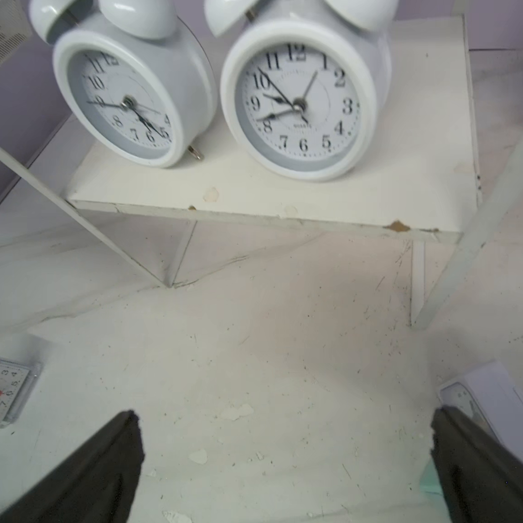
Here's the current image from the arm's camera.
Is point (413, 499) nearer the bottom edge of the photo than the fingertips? Yes.
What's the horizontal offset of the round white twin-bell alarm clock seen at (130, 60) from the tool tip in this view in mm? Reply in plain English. Laterally, the round white twin-bell alarm clock seen at (130, 60) lies away from the gripper tips by 81 mm left.
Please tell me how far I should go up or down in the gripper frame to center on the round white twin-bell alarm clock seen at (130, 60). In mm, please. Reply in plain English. For the arm to point straight at the round white twin-bell alarm clock seen at (130, 60), its up/down shift in the gripper's own frame is 99 mm up.
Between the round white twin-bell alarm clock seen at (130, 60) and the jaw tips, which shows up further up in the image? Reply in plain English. The round white twin-bell alarm clock seen at (130, 60) is further up in the image.
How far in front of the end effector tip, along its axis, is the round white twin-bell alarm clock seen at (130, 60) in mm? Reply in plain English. Along the tool axis, the round white twin-bell alarm clock seen at (130, 60) sits beyond the tool tip by 119 mm.
